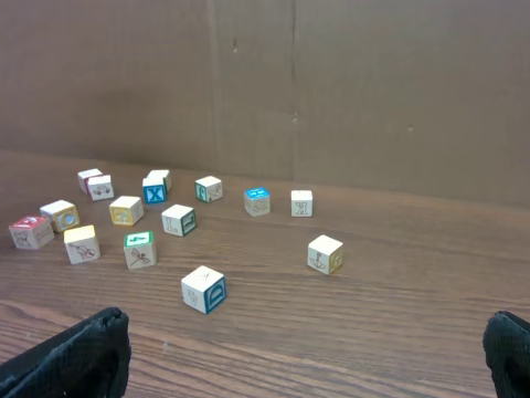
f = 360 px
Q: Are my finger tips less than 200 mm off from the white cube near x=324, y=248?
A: Nope.
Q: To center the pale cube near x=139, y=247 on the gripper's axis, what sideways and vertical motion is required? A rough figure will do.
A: Left by 199 mm; down by 146 mm.
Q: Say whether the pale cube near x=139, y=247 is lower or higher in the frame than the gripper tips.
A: Higher.
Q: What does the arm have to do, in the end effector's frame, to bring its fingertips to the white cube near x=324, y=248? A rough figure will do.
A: Right by 9 mm; down by 150 mm; forward by 274 mm.
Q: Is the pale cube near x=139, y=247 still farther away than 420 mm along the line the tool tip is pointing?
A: Nope.
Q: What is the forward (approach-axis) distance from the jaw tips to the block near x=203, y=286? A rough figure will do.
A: Around 203 mm.
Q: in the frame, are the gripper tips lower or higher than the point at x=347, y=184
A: Lower.
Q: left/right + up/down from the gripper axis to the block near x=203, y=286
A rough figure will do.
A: Left by 107 mm; down by 148 mm.
